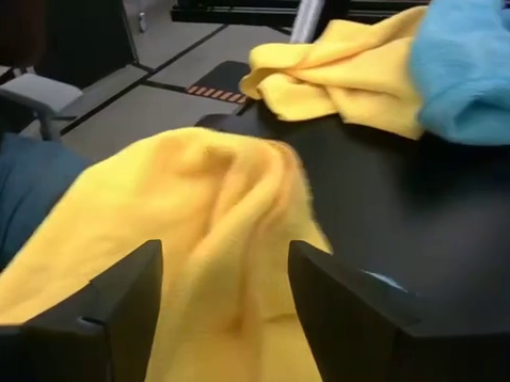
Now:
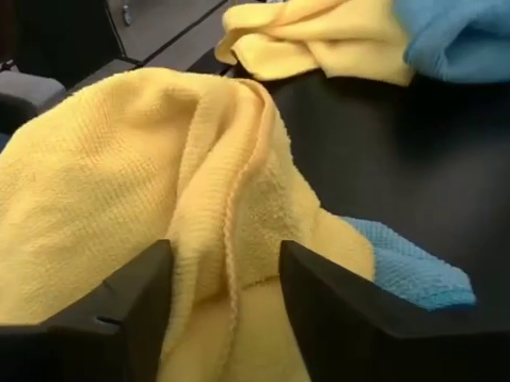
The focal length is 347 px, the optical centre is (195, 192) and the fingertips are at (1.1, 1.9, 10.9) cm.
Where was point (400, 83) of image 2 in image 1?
[411, 137]
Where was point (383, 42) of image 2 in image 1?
[398, 98]
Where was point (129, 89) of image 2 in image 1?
[177, 144]
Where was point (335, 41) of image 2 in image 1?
[353, 89]
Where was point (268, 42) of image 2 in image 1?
[291, 83]
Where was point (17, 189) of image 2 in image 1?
[80, 220]
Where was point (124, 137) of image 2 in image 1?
[169, 183]
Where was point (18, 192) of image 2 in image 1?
[80, 223]
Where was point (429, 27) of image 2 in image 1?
[442, 95]
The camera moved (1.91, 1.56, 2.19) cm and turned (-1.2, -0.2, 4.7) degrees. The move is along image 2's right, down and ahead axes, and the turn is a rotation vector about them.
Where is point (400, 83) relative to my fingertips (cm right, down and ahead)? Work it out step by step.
Same point in image 1: (411, 137)
Lens distortion: small
Corrected for the turn = (411, 137) rotated by (1.2, 0.2, -4.7) degrees = (408, 112)
Disparity in y = 112 − 83 = 29 px
Pixels from centre = 112 − 192 = -80 px
Depth = (focal length × move down − pixels from centre × move ahead) ÷ disparity = (347 × 1.56 − (-80) × 2.19) ÷ 29 = (541.32 − (-175.2)) ÷ 29 = 716.52 ÷ 29 = 24.7 cm
Right of the camera ≈ 14.8 cm
Down from the camera ≈ -7.8 cm
From the fingertips = (right, down, depth) − fingertips = (14.8, -7.8, 24.7) − (1.1, 1.9, 10.9) = (13.7, -9.7, 13.8) cm
Would the fingertips close on that exact spot? no
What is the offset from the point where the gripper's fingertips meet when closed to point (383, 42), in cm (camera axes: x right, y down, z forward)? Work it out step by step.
Same point in image 1: (398, 98)
Lens distortion: small
Corrected for the turn = (398, 98) rotated by (1.2, 0.2, -4.7) degrees = (392, 73)
Disparity in y = 73 − 42 = 31 px
Pixels from centre = 73 − 192 = -119 px
Depth = (focal length × move down − pixels from centre × move ahead) ÷ disparity = (347 × 1.56 − (-119) × 2.19) ÷ 31 = (541.32 − (-260.61)) ÷ 31 = 801.93 ÷ 31 = 25.9 cm
Right of the camera ≈ 14.3 cm
Down from the camera ≈ -11.4 cm
From the fingertips = (right, down, depth) − fingertips = (14.3, -11.4, 25.9) − (1.1, 1.9, 10.9) = (13.2, -13.3, 15.0) cm
Would the fingertips close on that exact spot? no
